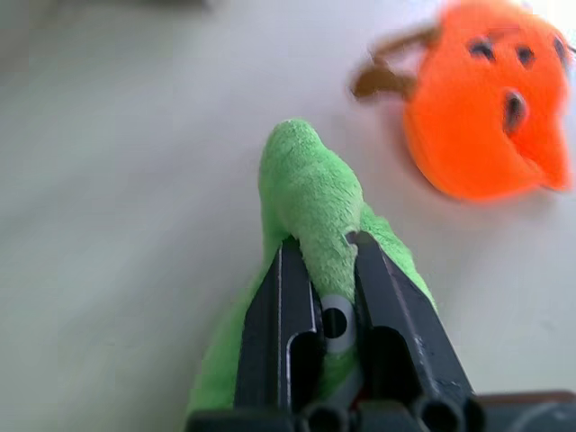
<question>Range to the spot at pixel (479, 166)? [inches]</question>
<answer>5.8</answer>
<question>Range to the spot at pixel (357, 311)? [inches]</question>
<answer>2.5</answer>
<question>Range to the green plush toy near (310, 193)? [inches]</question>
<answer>3.4</answer>
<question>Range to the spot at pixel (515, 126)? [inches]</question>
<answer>5.7</answer>
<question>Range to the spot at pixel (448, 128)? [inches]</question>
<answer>5.7</answer>
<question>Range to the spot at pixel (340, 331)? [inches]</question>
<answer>2.5</answer>
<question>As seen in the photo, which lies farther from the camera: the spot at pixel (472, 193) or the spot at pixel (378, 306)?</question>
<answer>spot at pixel (472, 193)</answer>
